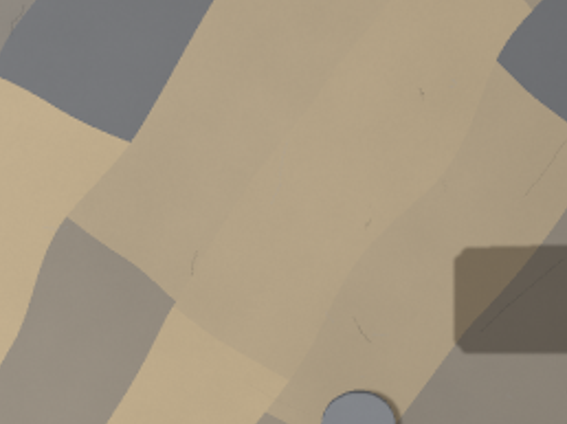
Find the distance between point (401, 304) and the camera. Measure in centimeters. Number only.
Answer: 21.1
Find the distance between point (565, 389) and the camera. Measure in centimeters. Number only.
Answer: 21.4
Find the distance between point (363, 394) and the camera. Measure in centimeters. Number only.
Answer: 21.3
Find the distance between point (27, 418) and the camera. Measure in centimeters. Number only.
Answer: 21.9
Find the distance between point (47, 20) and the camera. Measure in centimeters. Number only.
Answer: 19.9
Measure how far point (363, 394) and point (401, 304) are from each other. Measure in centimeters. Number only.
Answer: 2.4
